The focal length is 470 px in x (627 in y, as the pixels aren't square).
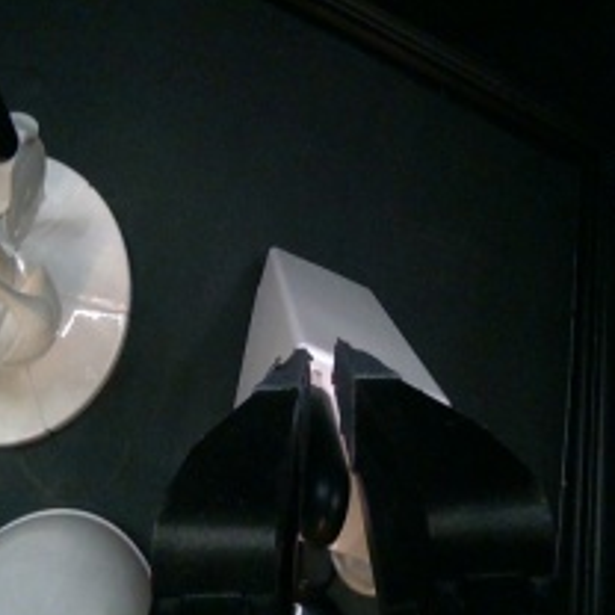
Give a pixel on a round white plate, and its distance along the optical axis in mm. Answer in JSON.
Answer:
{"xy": [93, 270], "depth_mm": 284}

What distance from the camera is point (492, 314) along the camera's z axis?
363 mm

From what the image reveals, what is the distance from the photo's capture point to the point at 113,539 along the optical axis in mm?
249

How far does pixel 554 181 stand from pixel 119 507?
390mm

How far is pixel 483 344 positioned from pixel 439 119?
14.2cm

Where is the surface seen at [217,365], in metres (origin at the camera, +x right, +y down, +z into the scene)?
(-0.059, 0.028, 0.304)

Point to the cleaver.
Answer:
(314, 314)

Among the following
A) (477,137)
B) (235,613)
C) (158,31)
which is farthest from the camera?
(477,137)

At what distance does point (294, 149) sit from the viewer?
0.35 metres

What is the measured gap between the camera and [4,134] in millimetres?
167

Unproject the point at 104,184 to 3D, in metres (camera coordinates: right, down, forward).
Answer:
(-0.136, -0.062, 0.307)

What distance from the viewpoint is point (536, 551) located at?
7.1 centimetres

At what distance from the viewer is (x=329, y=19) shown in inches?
14.47

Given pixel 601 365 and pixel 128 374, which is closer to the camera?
pixel 128 374

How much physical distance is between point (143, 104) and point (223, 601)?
1.014 feet

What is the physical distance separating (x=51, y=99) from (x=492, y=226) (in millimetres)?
335

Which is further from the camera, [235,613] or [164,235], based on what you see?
[164,235]

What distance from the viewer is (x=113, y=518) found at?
27.2 centimetres

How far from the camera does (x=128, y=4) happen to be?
1.104 feet
